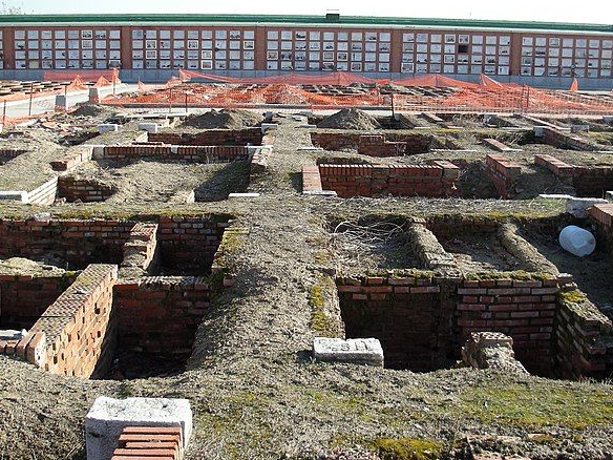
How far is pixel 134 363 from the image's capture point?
5783 millimetres

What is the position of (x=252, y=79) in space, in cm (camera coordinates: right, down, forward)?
(-279, -777, 3712)

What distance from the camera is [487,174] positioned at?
11.5 m

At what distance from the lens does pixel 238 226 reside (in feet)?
23.0

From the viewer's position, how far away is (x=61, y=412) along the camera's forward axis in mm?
3661

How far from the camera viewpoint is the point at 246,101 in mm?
26478

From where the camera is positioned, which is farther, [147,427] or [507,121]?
[507,121]

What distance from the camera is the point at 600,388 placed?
4049 mm

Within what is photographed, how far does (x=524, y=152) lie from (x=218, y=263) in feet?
26.1

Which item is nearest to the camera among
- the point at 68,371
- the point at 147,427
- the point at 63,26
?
the point at 147,427

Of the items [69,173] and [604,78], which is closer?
[69,173]

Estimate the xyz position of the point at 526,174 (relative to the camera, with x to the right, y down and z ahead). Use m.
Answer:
(3.20, -0.80, 10.57)

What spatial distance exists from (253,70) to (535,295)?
1375 inches

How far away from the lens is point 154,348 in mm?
5938

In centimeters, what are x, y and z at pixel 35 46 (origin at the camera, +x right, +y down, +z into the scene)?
(-1479, -998, 3900)

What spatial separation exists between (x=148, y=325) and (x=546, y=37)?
38.4 meters

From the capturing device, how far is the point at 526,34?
39.6 metres

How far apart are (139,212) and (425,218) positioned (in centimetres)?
296

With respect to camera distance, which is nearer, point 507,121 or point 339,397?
point 339,397

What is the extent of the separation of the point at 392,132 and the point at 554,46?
1123 inches

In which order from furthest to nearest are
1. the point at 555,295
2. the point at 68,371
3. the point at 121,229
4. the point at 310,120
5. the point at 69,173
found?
the point at 310,120
the point at 69,173
the point at 121,229
the point at 555,295
the point at 68,371

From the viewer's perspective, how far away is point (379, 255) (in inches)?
267

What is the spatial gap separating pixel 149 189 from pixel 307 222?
371 cm
